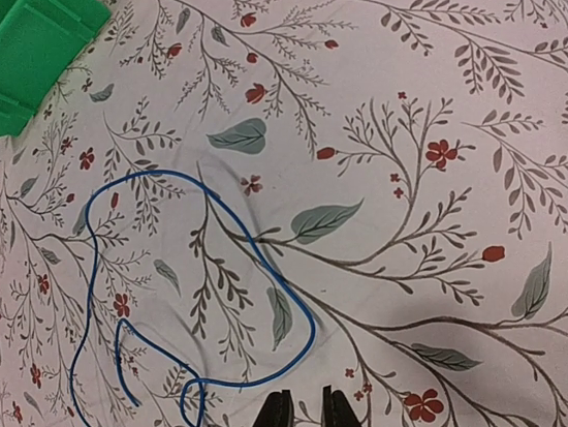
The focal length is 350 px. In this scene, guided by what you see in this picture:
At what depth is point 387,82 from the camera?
152 mm

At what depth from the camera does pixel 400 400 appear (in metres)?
0.125

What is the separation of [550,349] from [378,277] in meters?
0.082

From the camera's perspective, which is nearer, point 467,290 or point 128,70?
point 467,290

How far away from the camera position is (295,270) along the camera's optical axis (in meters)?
0.151

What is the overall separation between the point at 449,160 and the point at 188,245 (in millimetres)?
129

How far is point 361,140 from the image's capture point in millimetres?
151

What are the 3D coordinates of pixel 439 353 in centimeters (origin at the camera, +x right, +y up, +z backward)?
(6.2, -5.6, -12.3)

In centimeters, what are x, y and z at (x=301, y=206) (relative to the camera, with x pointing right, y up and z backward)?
(0.8, 0.3, -15.5)

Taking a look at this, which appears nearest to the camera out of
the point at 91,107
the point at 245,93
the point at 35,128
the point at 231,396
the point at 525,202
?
the point at 525,202

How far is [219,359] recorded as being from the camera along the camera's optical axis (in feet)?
0.509

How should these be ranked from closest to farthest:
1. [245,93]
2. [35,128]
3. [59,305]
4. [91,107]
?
[245,93]
[59,305]
[91,107]
[35,128]

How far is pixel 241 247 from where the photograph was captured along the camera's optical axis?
0.531 feet

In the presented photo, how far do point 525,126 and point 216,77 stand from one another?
6.33 inches

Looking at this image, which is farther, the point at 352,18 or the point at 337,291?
the point at 352,18

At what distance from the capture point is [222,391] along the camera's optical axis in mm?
152

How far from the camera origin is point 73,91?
0.790 ft

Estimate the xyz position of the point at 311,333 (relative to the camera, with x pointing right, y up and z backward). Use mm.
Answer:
(11, -51, -143)

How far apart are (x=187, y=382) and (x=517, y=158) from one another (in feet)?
0.585

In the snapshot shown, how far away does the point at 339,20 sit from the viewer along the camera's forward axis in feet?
0.551

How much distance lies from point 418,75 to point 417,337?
116 millimetres

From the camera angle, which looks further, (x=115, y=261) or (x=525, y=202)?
(x=115, y=261)

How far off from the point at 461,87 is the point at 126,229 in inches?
7.47
